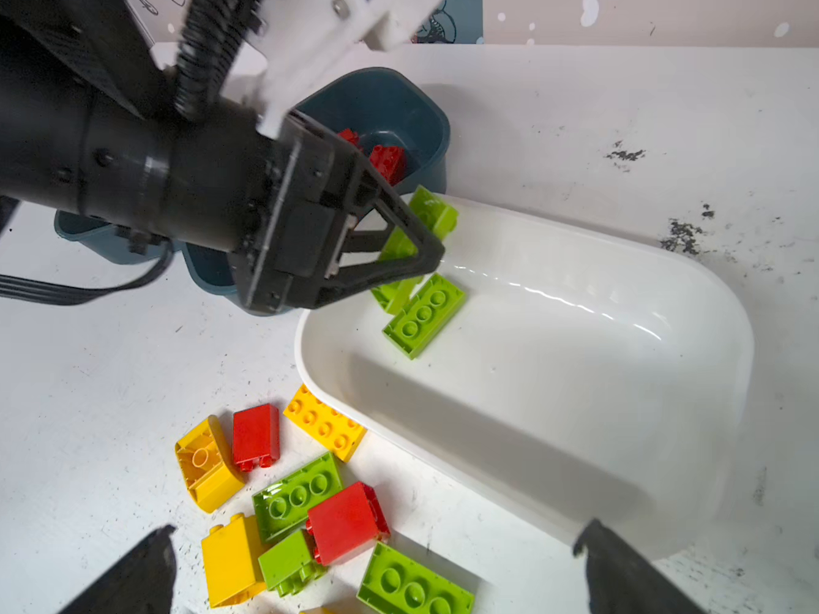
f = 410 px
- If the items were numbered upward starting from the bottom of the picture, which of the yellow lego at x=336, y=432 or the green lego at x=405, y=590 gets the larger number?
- The yellow lego.
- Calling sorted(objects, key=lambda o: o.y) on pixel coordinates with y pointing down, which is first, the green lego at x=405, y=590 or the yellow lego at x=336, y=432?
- The yellow lego.
